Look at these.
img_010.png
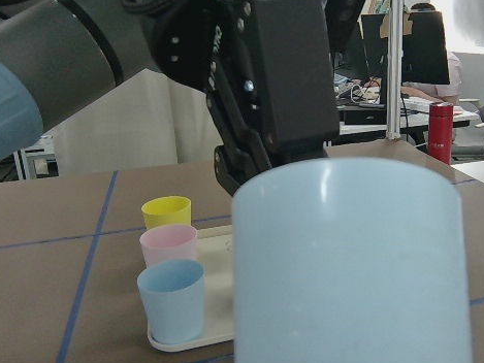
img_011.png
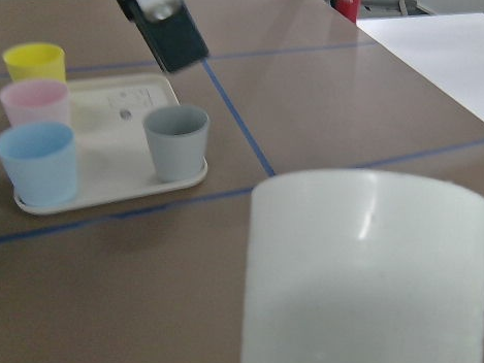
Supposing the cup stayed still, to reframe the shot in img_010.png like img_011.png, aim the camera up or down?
down
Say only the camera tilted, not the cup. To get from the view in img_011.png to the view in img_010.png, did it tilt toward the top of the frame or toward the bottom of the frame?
toward the top of the frame
